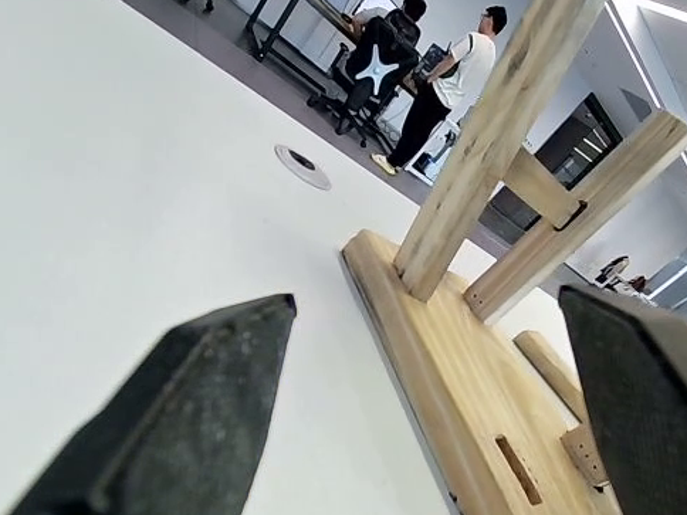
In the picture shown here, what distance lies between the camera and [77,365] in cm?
15.5

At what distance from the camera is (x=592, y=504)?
223mm

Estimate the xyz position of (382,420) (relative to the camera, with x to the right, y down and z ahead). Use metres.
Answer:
(0.020, 0.084, 0.214)

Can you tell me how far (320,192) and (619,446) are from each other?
0.366 m

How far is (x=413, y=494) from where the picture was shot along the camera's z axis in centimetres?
18.8

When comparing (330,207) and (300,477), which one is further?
(330,207)

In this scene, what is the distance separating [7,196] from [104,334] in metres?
0.074

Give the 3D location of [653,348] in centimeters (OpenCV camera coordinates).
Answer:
(4.6, 1.3, 5.7)

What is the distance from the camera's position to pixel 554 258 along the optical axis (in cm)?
31.5

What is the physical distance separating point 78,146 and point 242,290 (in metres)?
0.112

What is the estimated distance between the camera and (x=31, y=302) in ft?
0.540

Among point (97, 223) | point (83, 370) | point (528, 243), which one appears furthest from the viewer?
point (528, 243)

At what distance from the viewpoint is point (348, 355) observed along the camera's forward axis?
0.242m

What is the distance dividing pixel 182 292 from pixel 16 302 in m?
0.059

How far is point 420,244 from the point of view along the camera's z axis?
287 millimetres

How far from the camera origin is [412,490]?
189mm

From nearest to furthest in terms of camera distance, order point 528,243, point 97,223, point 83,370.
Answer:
1. point 83,370
2. point 97,223
3. point 528,243

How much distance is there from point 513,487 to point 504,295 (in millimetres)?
172

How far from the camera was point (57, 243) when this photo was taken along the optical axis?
0.190 meters

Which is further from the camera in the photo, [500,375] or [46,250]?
[500,375]

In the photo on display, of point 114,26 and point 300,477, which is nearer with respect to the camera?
point 300,477

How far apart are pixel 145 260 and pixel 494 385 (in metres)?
0.209

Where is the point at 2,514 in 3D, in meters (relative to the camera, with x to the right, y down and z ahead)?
(-0.083, 0.063, 0.114)
